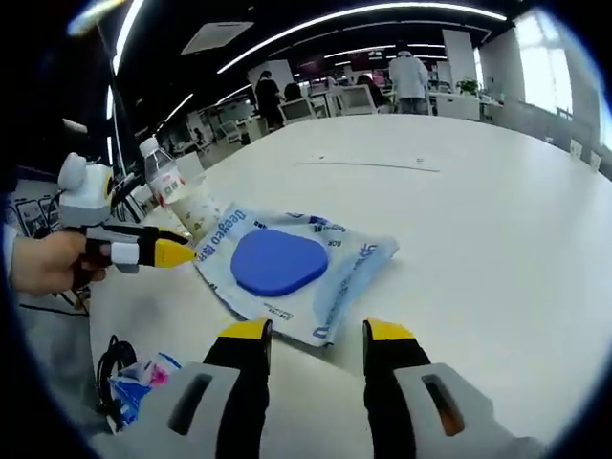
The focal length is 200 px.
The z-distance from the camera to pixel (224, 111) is 457.6 cm.
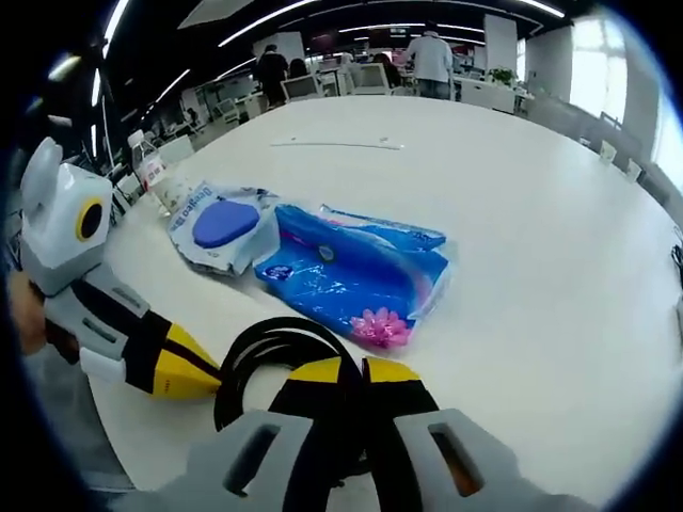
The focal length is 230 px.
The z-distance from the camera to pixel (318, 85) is 211.6 cm.
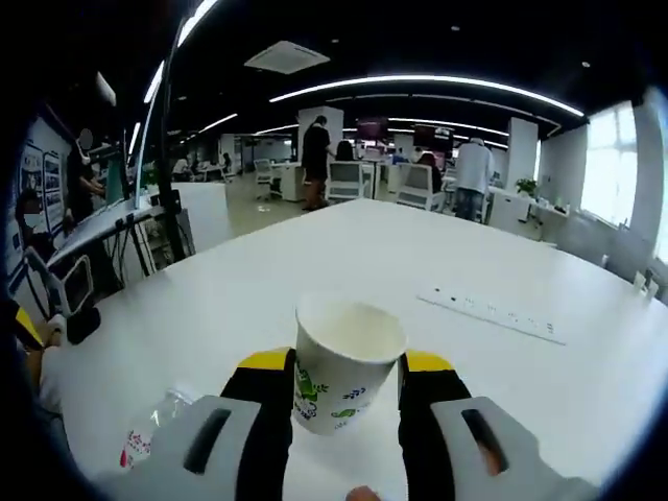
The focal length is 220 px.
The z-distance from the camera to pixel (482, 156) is 187.6 cm.
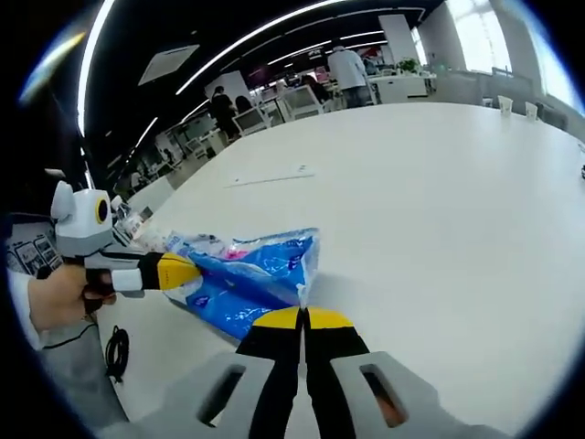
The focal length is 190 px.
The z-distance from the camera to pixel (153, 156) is 439.5 cm.
